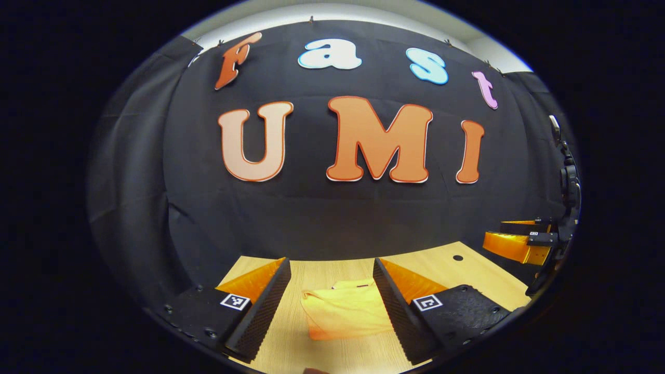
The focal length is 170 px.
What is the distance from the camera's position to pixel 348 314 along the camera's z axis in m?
0.342

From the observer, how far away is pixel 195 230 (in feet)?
1.769

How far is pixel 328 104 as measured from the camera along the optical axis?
0.493 metres

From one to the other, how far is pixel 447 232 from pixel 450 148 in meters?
0.448

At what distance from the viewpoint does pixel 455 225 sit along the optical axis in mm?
614

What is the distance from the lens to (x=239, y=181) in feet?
1.843

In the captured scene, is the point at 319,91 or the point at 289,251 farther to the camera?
the point at 289,251

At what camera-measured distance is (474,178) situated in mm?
526

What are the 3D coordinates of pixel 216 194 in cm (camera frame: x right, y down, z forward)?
(-46.8, 2.2, 56.5)

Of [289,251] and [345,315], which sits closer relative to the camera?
[345,315]

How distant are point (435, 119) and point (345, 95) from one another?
35.3cm

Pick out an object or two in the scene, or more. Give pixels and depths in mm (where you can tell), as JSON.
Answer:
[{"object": "booth", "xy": [332, 218], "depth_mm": 598}, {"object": "table", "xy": [478, 271]}, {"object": "fine straight grain", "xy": [358, 353]}, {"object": "folded orange shirt", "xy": [345, 316]}]

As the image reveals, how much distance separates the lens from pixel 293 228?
60.9 centimetres

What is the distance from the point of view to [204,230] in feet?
1.837

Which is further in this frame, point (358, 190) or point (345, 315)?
point (358, 190)

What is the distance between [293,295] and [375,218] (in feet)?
1.414

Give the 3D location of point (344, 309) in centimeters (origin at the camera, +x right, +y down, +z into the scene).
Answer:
(3.9, 39.5, 36.4)

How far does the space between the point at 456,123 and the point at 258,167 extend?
2.628 feet
